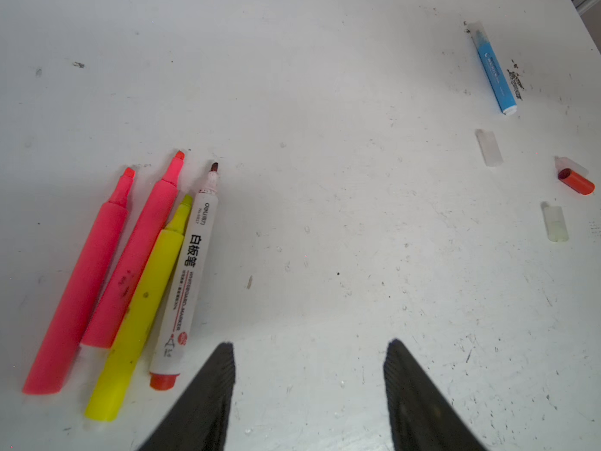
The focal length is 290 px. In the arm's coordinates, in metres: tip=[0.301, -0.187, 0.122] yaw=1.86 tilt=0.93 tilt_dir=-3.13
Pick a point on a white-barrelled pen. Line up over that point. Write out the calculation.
White-barrelled pen: pixel (188, 276)
Where the gripper would land: (248, 340)
Error right in the picture ~ -0.042 m
Error up in the picture ~ 0.034 m
Picture right, in the arm's axes = (cos(yaw), sin(yaw)) = (cos(1.86), sin(1.86)) = (-0.285, 0.958)
Picture up, in the arm's axes = (-sin(yaw), cos(yaw)) = (-0.958, -0.285)
Move = error right * picture right + error up * picture up = -0.042 * (-0.285, 0.958) + 0.034 * (-0.958, -0.285) = (-0.021, -0.050) m
New position = tip + move = (0.301, -0.187) + (-0.021, -0.050) = (0.280, -0.237) m
Distance to move = sqrt((-0.021)**2 + (-0.050)**2) = 0.054 m
Lined up before the move (within 0.02 m)? 0.054 >= 0.02, so no
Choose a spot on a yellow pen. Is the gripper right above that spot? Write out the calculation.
Yellow pen: pixel (143, 311)
Where the gripper would land: (248, 340)
Error right in the picture ~ -0.063 m
Error up in the picture ~ 0.017 m
Picture right, in the arm's axes = (cos(yaw), sin(yaw)) = (cos(1.86), sin(1.86)) = (-0.285, 0.958)
Picture up, in the arm's axes = (-sin(yaw), cos(yaw)) = (-0.958, -0.285)
Move = error right * picture right + error up * picture up = -0.063 * (-0.285, 0.958) + 0.017 * (-0.958, -0.285) = (0.002, -0.065) m
New position = tip + move = (0.301, -0.187) + (0.002, -0.065) = (0.303, -0.252) m
Distance to move = sqrt(0.002**2 + (-0.065)**2) = 0.065 m
Lined up (within 0.02 m)? 0.065 >= 0.02, so no
